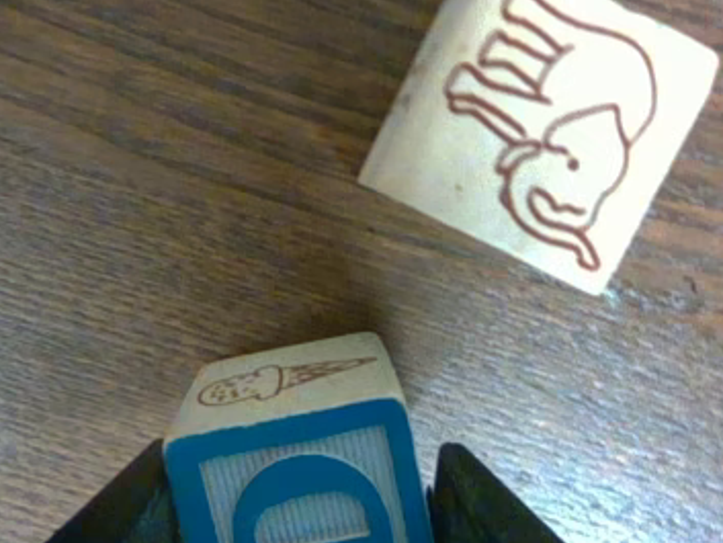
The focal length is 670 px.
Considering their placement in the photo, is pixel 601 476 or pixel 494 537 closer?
pixel 494 537

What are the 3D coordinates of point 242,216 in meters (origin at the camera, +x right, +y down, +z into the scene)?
(-0.019, -0.009, 0.105)

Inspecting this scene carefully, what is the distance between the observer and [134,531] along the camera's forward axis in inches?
2.74

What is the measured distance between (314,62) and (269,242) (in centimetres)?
2.9

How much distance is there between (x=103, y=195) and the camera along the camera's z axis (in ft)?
0.337

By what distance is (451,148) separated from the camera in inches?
2.94

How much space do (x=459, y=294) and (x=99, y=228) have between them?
59 mm

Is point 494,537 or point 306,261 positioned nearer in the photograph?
point 494,537

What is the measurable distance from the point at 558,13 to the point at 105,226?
7.3cm

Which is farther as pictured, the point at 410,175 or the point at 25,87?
the point at 25,87

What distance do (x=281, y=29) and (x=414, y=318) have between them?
0.051 meters

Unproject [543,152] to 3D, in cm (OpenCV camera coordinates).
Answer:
(2.0, -1.3, 7.6)

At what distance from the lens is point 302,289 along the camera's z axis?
10.8cm

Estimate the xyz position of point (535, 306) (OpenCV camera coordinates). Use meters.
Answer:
(0.028, 0.005, 0.111)

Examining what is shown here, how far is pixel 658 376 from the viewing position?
11.5 centimetres

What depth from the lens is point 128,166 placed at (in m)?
0.102

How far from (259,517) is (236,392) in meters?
0.017

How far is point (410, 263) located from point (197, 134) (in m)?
0.040

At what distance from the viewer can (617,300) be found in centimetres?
11.2

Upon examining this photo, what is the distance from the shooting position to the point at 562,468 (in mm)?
116

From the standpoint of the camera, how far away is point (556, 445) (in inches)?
4.54
